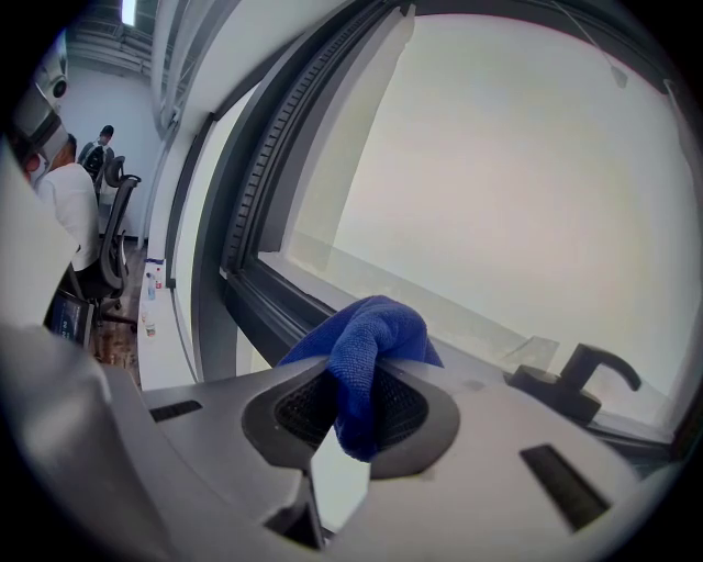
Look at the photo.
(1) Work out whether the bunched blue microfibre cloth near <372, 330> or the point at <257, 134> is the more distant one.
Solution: point at <257, 134>
